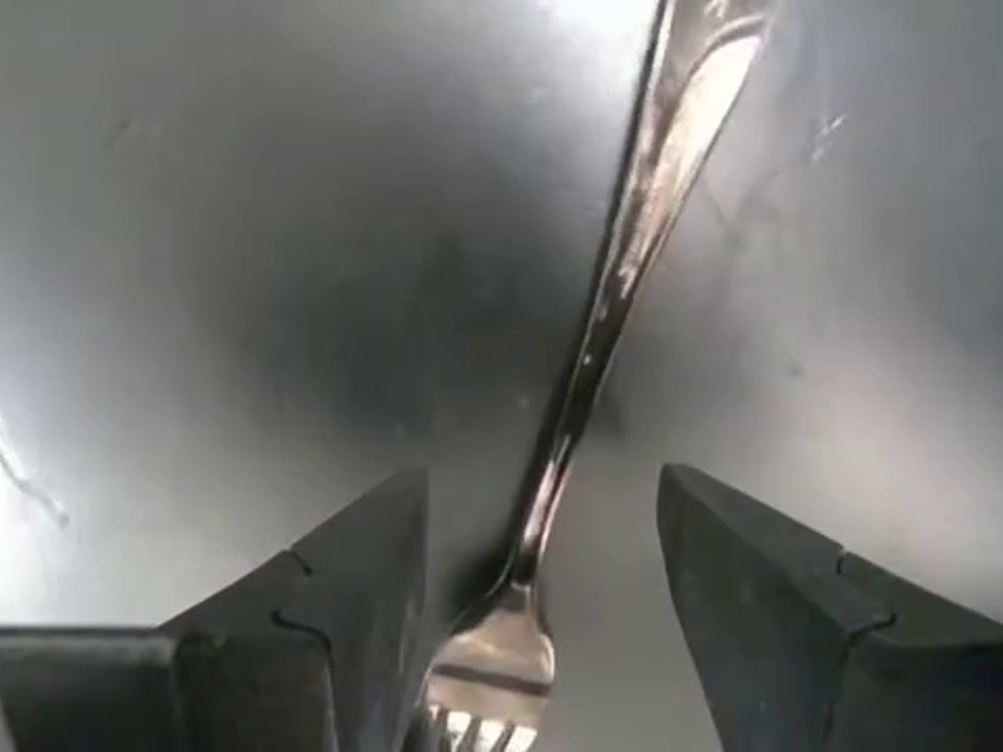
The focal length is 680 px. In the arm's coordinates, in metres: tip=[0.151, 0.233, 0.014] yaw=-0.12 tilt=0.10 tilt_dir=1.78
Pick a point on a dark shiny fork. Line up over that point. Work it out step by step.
Dark shiny fork: pixel (607, 314)
Where the gripper would land: (540, 458)
Gap right in the image ≈ 0.011 m
Gap up in the image ≈ 0.026 m
Image right, in the arm's axes = (cos(yaw), sin(yaw)) = (cos(-0.12), sin(-0.12)) = (0.993, -0.120)
Image up, in the arm's axes = (-sin(yaw), cos(yaw)) = (0.120, 0.993)
Move = gap right × image right + gap up × image up = 0.011 × (0.993, -0.120) + 0.026 × (0.120, 0.993) = (0.014, 0.024) m
New position = tip + move = (0.151, 0.233) + (0.014, 0.024) = (0.165, 0.257) m
Length of the move = √(0.014² + 0.024²) = 0.028 m
Lined up before the move (within 0.02 m)? 0.028 ≥ 0.02, so no
